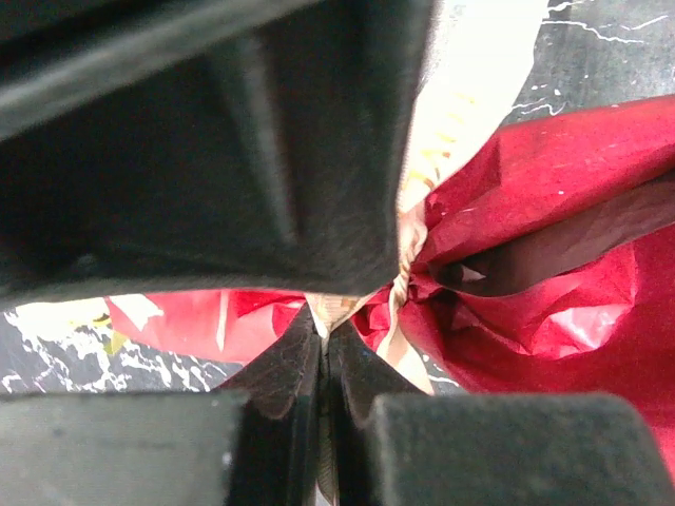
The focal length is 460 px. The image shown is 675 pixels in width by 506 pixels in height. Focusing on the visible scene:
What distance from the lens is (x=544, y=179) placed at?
4.93 inches

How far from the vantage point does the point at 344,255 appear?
0.311ft

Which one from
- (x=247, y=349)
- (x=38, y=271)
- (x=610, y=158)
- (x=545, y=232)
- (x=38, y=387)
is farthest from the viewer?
(x=38, y=387)

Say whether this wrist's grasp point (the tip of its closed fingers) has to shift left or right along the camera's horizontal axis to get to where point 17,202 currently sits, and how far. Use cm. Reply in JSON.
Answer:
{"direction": "left", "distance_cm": 3.1}

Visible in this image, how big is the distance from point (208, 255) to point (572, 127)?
0.341 ft

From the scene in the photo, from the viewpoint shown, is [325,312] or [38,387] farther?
[38,387]

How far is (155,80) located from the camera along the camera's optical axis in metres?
0.046

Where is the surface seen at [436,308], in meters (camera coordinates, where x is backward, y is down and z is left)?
(-0.173, 0.021, -0.037)

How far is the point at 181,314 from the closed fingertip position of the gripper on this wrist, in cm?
12.1

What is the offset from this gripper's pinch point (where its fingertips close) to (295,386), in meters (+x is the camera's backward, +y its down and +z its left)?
(0.070, 0.004, 0.003)

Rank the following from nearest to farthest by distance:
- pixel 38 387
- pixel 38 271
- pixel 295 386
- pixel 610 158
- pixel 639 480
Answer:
1. pixel 639 480
2. pixel 38 271
3. pixel 295 386
4. pixel 610 158
5. pixel 38 387

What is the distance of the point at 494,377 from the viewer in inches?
5.89

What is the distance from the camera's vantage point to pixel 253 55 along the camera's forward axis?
4.8cm

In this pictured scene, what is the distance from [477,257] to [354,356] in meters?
0.077

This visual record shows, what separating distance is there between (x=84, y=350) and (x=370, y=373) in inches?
15.17

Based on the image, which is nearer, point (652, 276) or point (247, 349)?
point (652, 276)

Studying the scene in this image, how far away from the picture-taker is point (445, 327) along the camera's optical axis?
17.2cm

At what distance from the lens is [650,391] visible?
0.136 m

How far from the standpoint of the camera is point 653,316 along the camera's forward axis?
0.458 ft

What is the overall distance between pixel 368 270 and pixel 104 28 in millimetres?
72

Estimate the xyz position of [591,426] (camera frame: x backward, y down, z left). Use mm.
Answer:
(-32, 12, -18)

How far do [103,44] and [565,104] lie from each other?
0.191 meters

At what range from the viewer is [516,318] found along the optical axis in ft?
0.510

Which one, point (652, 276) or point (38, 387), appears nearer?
point (652, 276)

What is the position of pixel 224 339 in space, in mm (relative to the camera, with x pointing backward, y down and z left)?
(-223, 43, 56)

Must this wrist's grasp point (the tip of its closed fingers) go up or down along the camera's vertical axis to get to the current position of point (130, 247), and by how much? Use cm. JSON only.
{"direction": "up", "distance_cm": 2.0}

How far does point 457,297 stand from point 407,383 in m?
0.088
